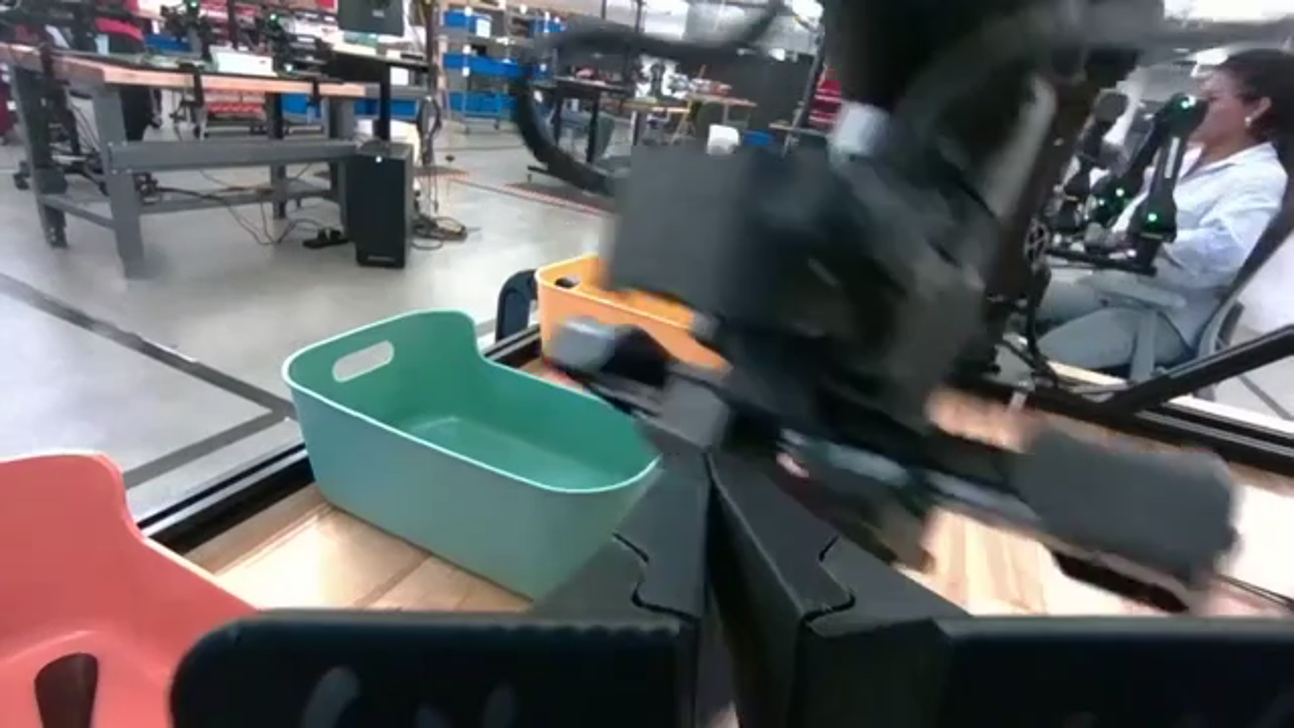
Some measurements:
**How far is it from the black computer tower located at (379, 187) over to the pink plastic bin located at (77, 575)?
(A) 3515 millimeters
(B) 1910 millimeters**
(A) 3515 millimeters

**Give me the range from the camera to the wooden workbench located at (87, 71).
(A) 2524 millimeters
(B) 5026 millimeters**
(A) 2524 millimeters

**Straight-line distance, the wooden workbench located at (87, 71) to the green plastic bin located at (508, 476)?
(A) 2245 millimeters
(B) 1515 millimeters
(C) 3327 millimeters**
(C) 3327 millimeters

